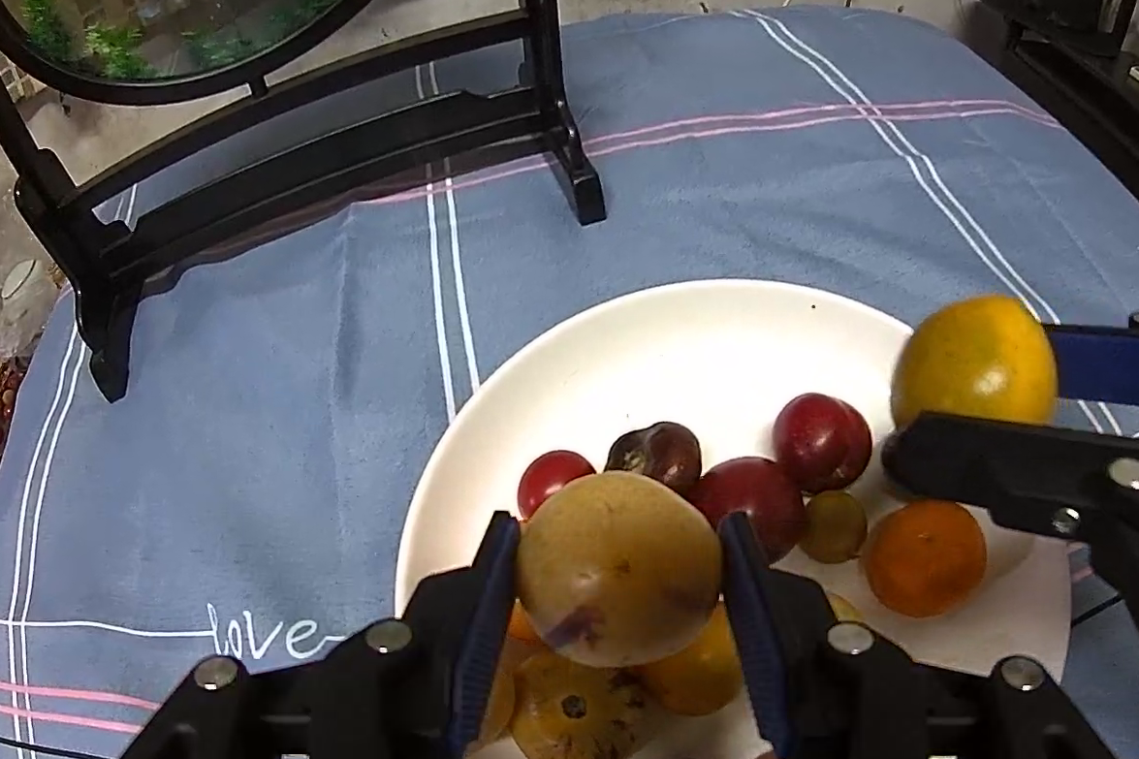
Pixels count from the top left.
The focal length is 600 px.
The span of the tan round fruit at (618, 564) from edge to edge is 4 cm.
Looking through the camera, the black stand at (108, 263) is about 29 cm away.
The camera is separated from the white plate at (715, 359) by 26 cm.
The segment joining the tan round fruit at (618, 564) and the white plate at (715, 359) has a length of 17 cm.
